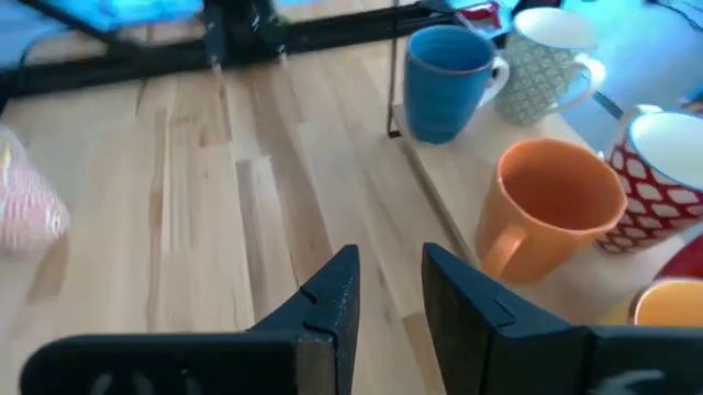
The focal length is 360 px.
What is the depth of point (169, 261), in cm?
37.1
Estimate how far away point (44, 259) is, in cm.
37.2
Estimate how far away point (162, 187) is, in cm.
43.1
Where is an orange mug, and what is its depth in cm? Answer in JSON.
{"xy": [555, 203], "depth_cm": 30.2}
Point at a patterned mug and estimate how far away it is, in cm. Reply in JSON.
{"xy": [655, 157], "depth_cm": 25.3}
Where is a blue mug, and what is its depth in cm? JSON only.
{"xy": [453, 60], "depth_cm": 38.1}
